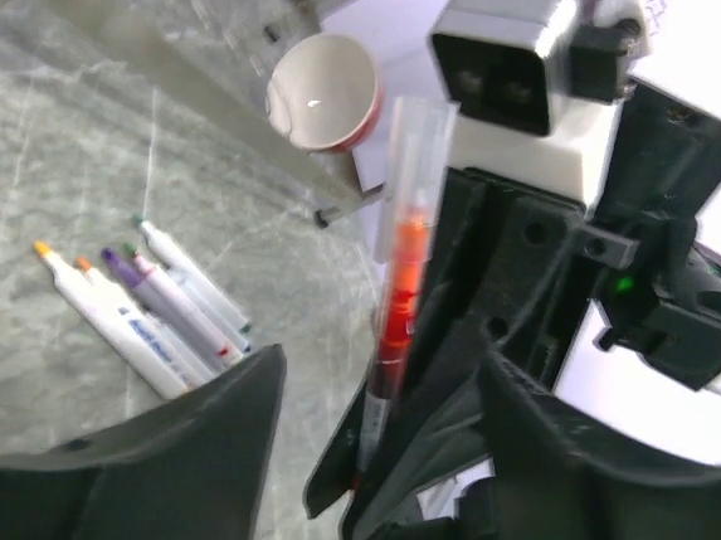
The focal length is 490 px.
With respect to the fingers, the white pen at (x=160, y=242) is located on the left.
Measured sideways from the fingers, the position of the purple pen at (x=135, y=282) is 148 mm left.
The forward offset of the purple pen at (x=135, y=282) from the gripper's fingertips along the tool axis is 104 mm.
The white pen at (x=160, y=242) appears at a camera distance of 309 mm.
